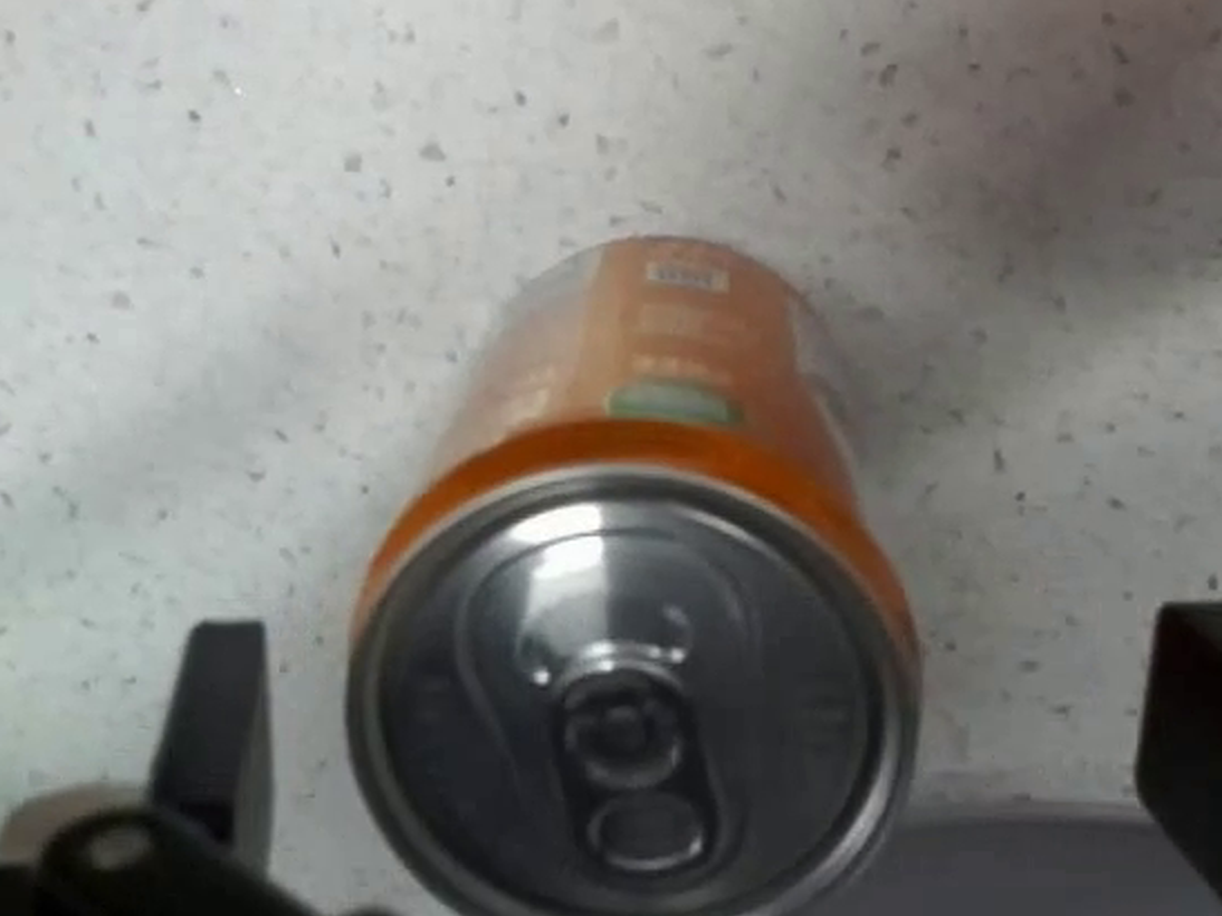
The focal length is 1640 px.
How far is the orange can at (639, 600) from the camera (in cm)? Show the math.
Actual size: about 5.1 cm
Endpoints: (351, 674), (875, 541)
Size in pixels = sqrt((875 - 351)^2 + (674 - 541)^2) = 541 px
Distance = focal length * actual size / size in pixels = 1640 * 5.1 / 541 = 15.5 cm
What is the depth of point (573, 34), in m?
0.233
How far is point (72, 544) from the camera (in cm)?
27.0
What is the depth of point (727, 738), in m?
0.154
